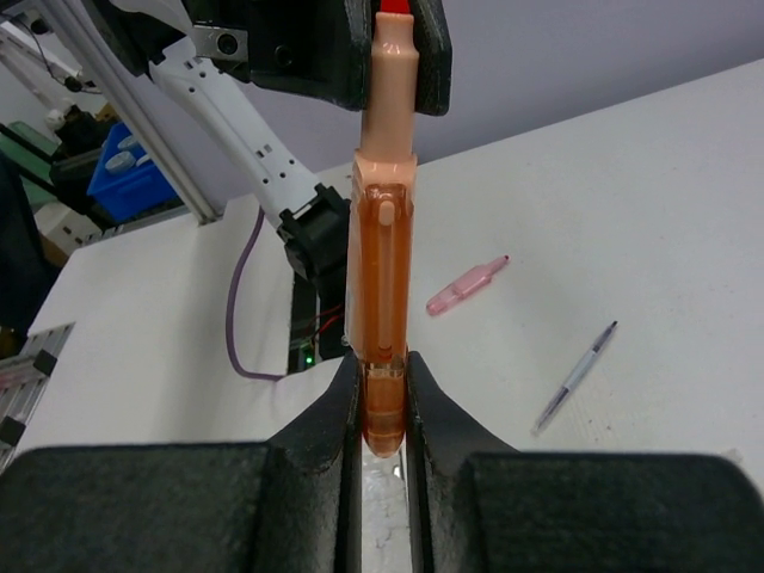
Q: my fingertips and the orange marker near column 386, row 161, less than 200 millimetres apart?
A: yes
